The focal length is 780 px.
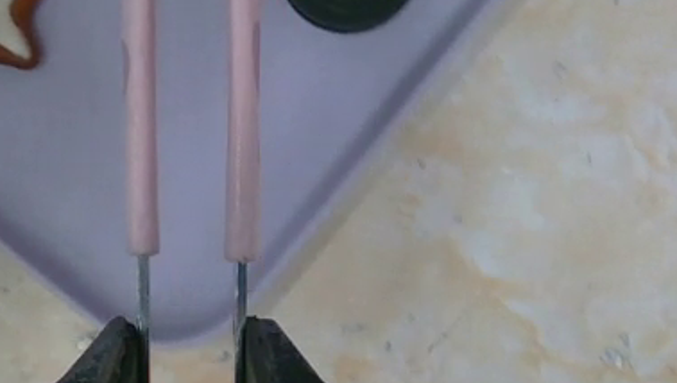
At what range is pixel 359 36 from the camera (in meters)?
0.256

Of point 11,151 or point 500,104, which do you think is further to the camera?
point 500,104

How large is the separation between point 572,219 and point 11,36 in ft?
0.621

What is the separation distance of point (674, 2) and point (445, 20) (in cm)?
7.7

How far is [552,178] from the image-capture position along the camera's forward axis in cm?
26.7

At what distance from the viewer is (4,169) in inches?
9.37

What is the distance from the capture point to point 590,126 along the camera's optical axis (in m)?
0.270

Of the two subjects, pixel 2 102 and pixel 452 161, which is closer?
pixel 2 102

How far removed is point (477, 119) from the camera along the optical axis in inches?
10.39

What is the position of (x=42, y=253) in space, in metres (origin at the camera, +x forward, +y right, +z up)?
(0.238, -0.095, -0.020)

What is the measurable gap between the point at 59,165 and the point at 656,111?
19.6 cm

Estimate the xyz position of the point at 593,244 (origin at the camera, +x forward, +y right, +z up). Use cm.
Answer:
(26.8, 8.2, -1.8)

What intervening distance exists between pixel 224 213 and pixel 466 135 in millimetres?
83

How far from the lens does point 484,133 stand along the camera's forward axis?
0.264 meters

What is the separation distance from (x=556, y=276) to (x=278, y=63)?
0.114m

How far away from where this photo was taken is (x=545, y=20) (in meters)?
0.269

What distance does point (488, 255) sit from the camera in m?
0.263

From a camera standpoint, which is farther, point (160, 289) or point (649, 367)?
point (649, 367)

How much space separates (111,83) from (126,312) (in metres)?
0.074

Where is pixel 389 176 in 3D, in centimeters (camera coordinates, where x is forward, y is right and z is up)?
(25.9, 1.6, 0.5)

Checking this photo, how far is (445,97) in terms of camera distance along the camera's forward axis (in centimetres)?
26.3
